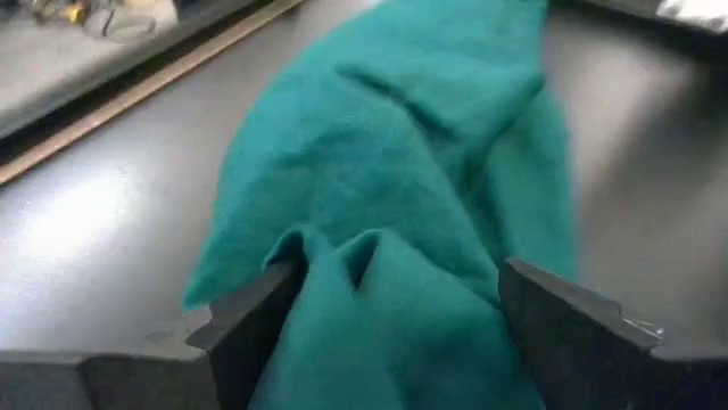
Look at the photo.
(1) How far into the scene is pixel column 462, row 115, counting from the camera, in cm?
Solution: 16.1 cm.
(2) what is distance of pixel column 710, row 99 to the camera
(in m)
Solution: 0.256 m.
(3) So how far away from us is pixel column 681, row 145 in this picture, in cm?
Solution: 23.0 cm.
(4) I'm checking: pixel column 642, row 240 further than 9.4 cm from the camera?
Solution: Yep.
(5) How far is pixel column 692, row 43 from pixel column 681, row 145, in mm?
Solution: 134 mm.
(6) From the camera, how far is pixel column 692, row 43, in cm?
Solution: 29.8 cm.
